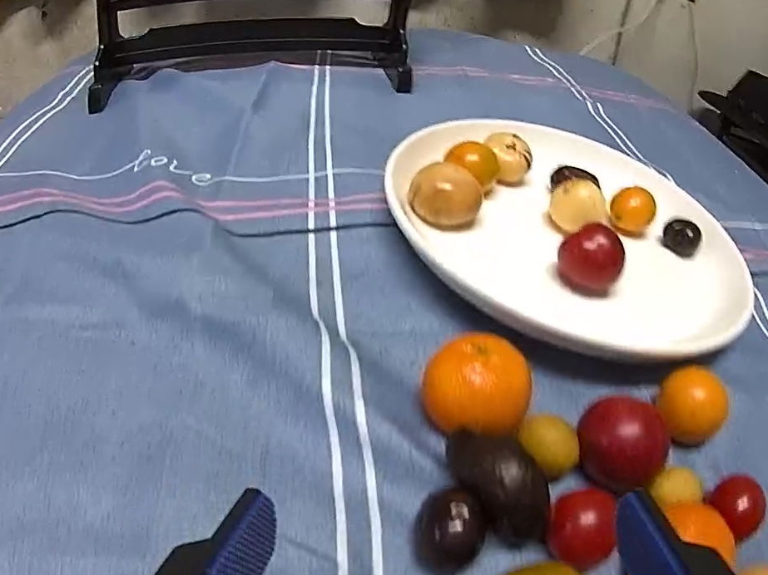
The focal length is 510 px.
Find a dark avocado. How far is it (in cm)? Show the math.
Location: (498, 482)
Edge pixels: (461, 432), (543, 534)
Apparent span = √((543 − 461)² + (534 − 432)²) = 131 px
Real span ≈ 4.7 cm
Depth = focal length × real span ÷ apparent span = 510 × 4.7 ÷ 131 = 18.3 cm
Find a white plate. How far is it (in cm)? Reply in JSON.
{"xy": [661, 320], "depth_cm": 29.3}
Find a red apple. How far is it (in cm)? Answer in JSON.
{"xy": [623, 443], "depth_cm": 19.3}
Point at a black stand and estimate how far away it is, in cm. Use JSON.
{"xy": [253, 21], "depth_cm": 45.3}
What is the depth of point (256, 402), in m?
0.212
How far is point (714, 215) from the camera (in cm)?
41.0
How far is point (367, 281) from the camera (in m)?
0.277
